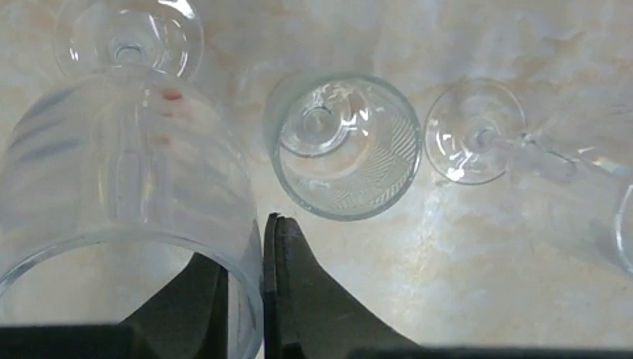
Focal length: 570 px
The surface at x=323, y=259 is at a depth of 389 mm.
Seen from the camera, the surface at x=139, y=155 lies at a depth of 135 mm.
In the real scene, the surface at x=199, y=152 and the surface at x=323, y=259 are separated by 254 mm, point to point.
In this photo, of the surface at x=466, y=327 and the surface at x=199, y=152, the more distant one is the surface at x=466, y=327.
